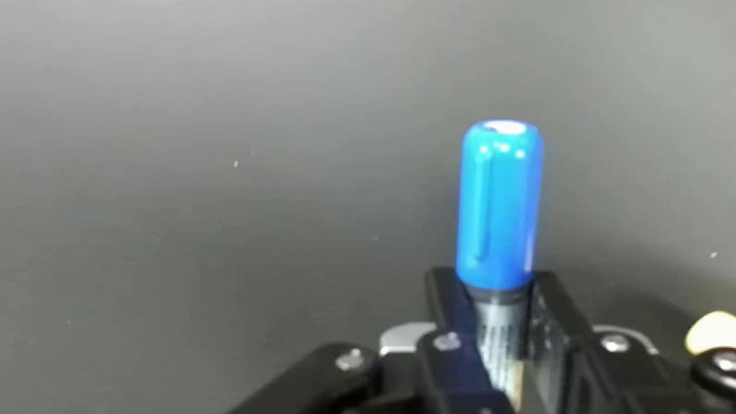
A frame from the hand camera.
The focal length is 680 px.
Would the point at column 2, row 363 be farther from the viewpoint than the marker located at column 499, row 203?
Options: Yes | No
Yes
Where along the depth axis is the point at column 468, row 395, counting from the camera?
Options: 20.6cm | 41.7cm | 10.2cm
10.2cm
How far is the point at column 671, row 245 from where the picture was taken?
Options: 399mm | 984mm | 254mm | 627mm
254mm
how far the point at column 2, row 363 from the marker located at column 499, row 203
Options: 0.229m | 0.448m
0.229m
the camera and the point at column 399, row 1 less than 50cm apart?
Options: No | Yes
Yes
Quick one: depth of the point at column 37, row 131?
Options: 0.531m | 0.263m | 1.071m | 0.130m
0.263m
